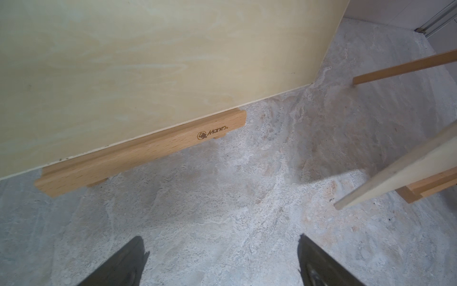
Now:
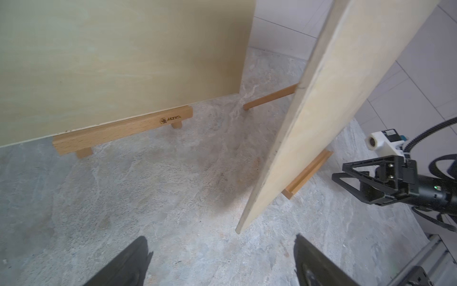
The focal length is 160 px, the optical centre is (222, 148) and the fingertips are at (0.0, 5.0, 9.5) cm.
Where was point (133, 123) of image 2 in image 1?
[158, 143]
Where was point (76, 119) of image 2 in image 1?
[73, 141]
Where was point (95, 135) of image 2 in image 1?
[101, 167]
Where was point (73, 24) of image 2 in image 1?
out of view
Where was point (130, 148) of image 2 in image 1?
[155, 169]
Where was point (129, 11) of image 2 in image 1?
out of view
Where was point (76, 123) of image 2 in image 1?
[73, 148]
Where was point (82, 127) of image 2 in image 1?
[83, 152]
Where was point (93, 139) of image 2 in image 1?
[98, 172]
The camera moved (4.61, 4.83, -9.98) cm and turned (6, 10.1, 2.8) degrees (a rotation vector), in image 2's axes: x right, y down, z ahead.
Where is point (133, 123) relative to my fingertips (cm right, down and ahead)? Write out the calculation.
In image 1: (158, 143)
Lens distortion: small
Without the rotation = (158, 143) rotated by (-6, -10.1, -2.8) degrees = (122, 164)
Shift in y = 164 - 123 = 41 px
Pixels from centre = 164 - 148 = 16 px
Depth = (focal length * move down - pixels from centre * move ahead) / shift = (160 * 4.83 - 16 * (-9.98)) / 41 = (772.8 - (-159.68)) / 41 = 932.48 / 41 = 22.7 cm
Right of the camera ~ -12.6 cm
Down from the camera ~ -3.4 cm
Offset = (right, down, depth) - fingertips = (-12.6, -3.4, 22.7) - (0.0, 5.0, 9.5) = (-12.6, -8.4, 13.2) cm
Would the fingertips close on that exact spot? no
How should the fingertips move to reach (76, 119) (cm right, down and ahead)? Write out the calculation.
In image 1: (73, 141)
Lens distortion: small
Without the rotation = (73, 141) rotated by (-6, -10.1, -2.8) degrees = (9, 168)
Shift in x = 9 - 76 = -67 px
Pixels from centre = 9 - 222 = -213 px
Depth = (focal length * move right - pixels from centre * move ahead) / shift = (160 * 4.61 - (-213) * (-9.98)) / (-67) = (737.6 - 2125.74) / (-67) = -1388.14 / (-67) = 20.7 cm
Right of the camera ~ -19.0 cm
Down from the camera ~ -3.6 cm
Offset = (right, down, depth) - fingertips = (-19.0, -3.6, 20.7) - (0.0, 5.0, 9.5) = (-19.0, -8.6, 11.2) cm
Would the fingertips close on that exact spot? no
